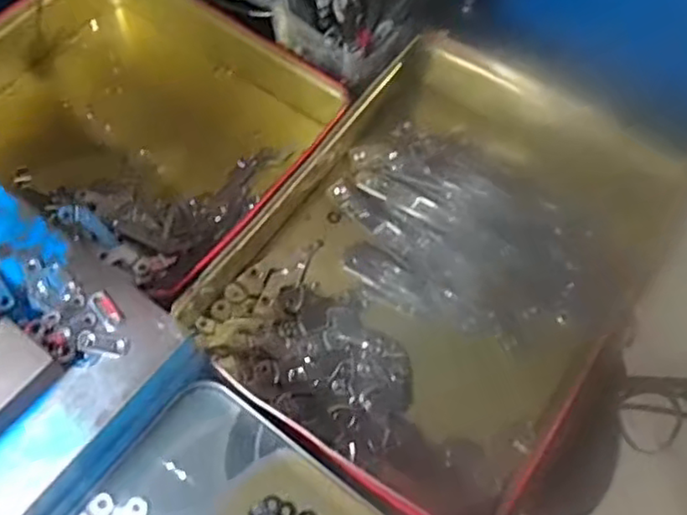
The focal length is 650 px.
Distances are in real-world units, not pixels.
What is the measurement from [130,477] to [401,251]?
23.7 cm

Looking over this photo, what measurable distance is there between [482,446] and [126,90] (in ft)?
1.26

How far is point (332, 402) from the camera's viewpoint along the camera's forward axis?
0.41m

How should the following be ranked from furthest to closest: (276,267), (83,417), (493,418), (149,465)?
(276,267) > (493,418) > (149,465) > (83,417)

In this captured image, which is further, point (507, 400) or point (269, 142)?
point (269, 142)

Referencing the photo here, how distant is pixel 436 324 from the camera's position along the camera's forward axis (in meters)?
0.45

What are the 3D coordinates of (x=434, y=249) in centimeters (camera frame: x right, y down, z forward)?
(6.6, -0.6, 47.8)

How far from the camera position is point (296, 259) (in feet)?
1.53

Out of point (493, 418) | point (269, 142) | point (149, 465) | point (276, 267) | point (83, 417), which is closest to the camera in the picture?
point (83, 417)

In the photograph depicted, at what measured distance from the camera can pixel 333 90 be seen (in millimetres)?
488

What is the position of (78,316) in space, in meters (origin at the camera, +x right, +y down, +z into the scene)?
(-0.136, 0.030, 0.330)

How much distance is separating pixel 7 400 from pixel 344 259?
24.2cm

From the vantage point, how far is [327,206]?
1.605 feet

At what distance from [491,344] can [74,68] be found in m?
0.40

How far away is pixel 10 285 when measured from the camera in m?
0.34

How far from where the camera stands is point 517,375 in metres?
0.44

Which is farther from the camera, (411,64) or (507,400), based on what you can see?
(411,64)

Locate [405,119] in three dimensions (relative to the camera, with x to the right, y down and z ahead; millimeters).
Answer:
(51, -113, 536)

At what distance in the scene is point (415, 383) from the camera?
43.3 cm

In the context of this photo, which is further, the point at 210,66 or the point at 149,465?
the point at 210,66

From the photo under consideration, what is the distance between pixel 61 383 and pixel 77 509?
0.223ft

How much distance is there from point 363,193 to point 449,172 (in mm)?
71

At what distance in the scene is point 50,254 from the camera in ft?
1.14
